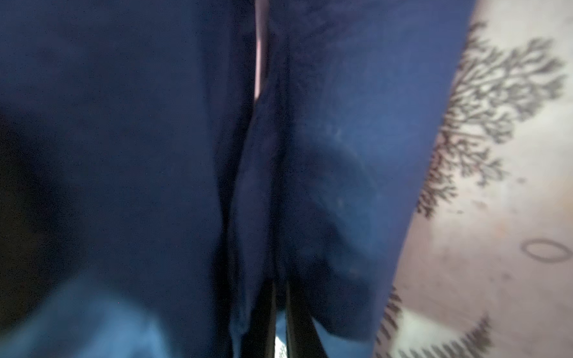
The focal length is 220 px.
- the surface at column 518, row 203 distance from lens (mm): 49
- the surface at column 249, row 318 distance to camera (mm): 73
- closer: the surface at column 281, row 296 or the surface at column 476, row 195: surface at column 476, row 195
